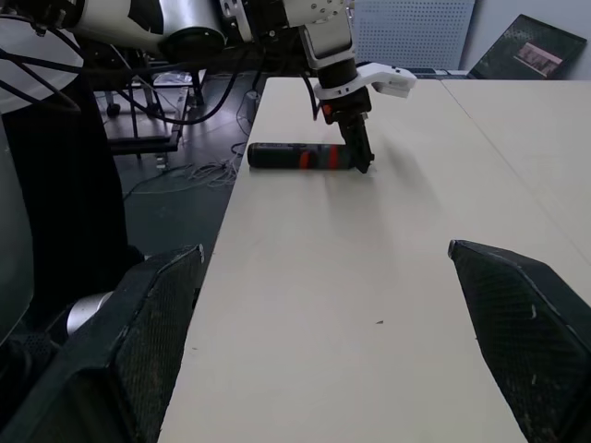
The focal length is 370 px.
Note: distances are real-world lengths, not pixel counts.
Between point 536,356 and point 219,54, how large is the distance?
39.8 centimetres

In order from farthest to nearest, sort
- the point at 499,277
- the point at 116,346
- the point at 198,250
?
the point at 198,250 → the point at 499,277 → the point at 116,346

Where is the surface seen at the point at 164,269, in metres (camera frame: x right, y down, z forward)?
(-0.027, 0.010, 0.077)

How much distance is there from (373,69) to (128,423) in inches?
17.49

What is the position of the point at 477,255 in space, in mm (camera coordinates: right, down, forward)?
(46, 8, 89)

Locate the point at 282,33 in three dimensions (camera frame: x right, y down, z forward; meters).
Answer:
(-0.010, -0.195, 0.376)

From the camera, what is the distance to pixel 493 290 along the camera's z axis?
0.081 metres

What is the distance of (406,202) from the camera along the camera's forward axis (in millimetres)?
447

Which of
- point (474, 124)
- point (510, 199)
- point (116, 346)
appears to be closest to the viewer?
point (116, 346)

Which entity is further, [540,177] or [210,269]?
[540,177]

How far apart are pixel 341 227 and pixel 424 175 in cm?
16.3

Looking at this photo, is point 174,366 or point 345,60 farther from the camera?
point 345,60

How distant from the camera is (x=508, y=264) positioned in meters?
0.076

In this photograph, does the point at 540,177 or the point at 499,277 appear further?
the point at 540,177

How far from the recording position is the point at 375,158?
52.8cm

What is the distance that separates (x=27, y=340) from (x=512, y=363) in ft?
1.453

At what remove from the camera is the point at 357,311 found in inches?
12.75

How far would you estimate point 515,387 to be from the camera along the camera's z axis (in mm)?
72

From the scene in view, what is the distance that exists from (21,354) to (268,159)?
0.348m

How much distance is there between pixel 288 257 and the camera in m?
0.380

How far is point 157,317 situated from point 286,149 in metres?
0.440

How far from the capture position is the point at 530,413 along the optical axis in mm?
68

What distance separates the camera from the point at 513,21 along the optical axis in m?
1.103
